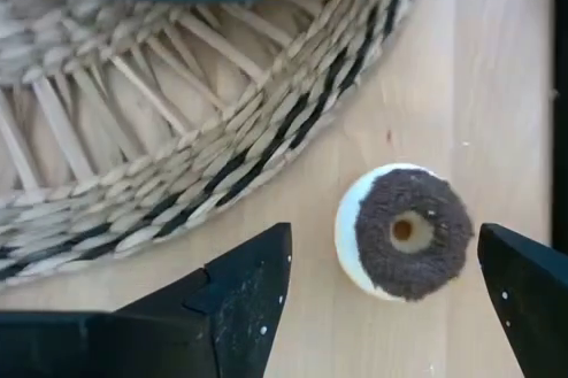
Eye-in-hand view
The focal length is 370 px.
Q: would 3 centimeters of forward travel leave the gripper short of the small chocolate-iced donut seen at (406, 232)
True or false?
A: False
Q: In which lateral direction, left or right, does the small chocolate-iced donut seen at (406, 232) sit relative to the gripper?
A: Right
